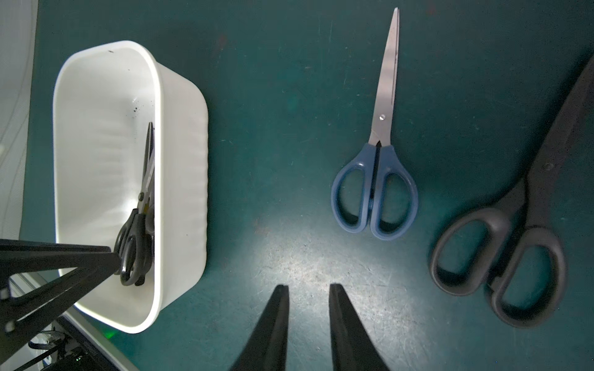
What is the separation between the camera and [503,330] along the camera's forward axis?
0.148m

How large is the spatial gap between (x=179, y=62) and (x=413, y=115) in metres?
0.266

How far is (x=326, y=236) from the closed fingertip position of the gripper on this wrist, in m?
0.101

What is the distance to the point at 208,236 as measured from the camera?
0.242 m

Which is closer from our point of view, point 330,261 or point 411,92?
point 411,92

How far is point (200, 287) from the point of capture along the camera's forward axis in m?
0.248

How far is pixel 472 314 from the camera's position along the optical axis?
6.09 inches

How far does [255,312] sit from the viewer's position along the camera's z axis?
221mm

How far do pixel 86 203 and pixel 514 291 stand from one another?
1.361 ft

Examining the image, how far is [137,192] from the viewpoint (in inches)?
11.21

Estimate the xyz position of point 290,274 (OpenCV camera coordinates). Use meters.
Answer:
(-0.007, 0.084, 0.206)

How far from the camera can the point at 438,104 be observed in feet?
0.528

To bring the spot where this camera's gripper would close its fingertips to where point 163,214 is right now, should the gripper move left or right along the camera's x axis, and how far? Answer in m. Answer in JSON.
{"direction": "left", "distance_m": 0.115}

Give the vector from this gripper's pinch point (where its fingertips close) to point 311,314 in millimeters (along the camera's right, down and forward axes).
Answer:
(12, 66, 103)

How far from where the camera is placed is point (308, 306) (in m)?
0.199

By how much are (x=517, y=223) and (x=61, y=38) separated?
0.626 metres

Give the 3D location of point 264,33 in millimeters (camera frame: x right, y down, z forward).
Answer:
(-33, -143, 212)

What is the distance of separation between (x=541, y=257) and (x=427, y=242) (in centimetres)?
6.8

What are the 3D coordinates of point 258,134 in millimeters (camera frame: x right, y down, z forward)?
(-41, -48, 216)

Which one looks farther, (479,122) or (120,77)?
(120,77)

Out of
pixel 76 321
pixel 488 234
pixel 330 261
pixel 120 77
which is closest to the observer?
pixel 488 234

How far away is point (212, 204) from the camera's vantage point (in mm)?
238

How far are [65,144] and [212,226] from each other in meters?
0.176

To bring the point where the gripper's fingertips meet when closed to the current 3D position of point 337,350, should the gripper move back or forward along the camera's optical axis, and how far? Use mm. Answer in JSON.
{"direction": "back", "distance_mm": 32}

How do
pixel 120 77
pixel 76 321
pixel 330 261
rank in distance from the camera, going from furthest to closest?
pixel 76 321 > pixel 120 77 > pixel 330 261

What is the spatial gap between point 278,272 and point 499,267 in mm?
176

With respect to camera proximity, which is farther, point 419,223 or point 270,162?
point 270,162
